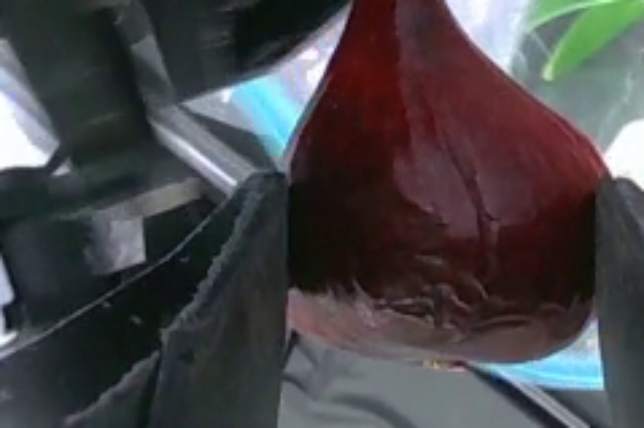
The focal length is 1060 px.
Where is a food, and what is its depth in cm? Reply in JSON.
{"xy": [443, 195], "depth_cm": 13.6}
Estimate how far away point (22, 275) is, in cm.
47.6
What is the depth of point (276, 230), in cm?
12.6
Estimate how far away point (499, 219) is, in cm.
13.8
